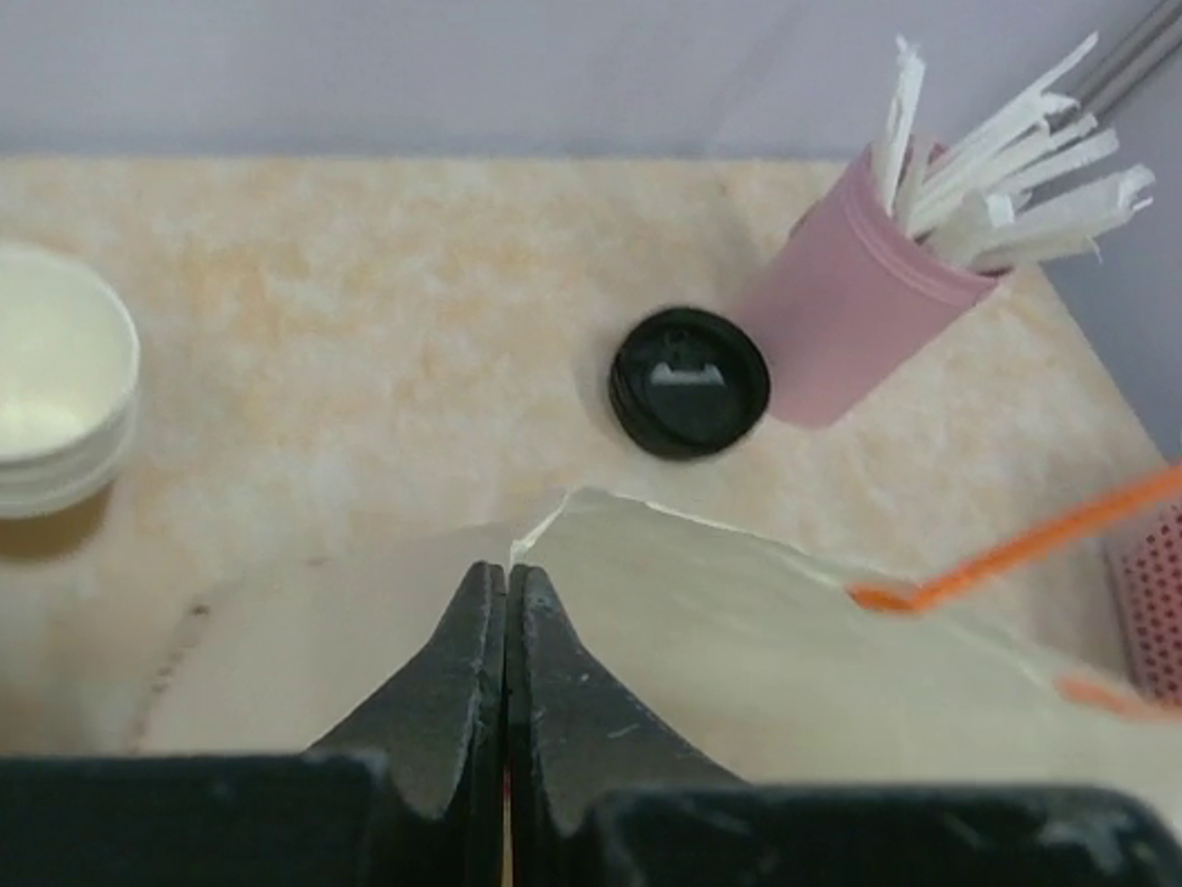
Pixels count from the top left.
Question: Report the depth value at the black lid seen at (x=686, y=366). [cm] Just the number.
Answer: 58.4

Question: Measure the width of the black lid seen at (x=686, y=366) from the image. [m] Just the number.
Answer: 0.090

